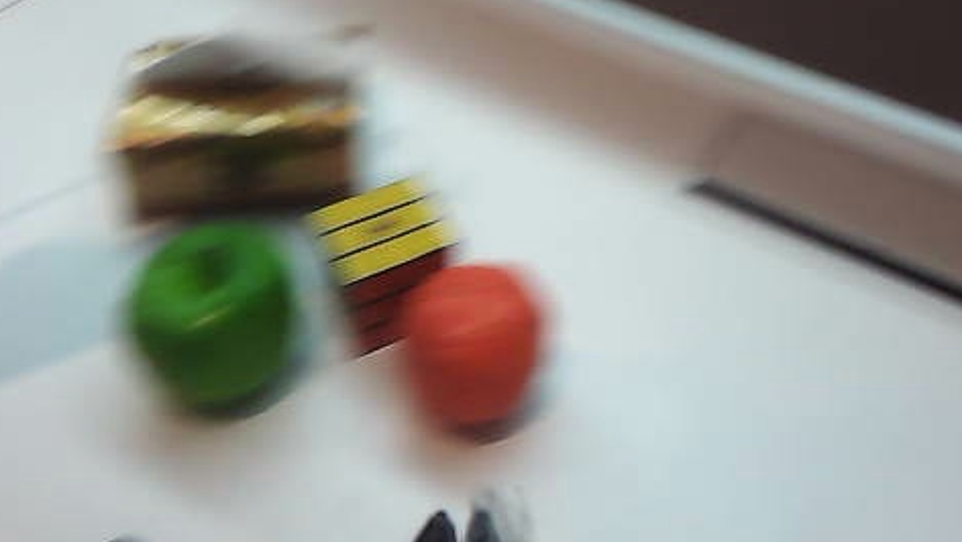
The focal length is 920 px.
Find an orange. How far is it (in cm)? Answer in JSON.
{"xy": [469, 322], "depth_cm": 42.5}
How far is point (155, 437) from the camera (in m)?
0.448
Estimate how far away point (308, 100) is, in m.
0.537
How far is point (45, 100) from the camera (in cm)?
61.7
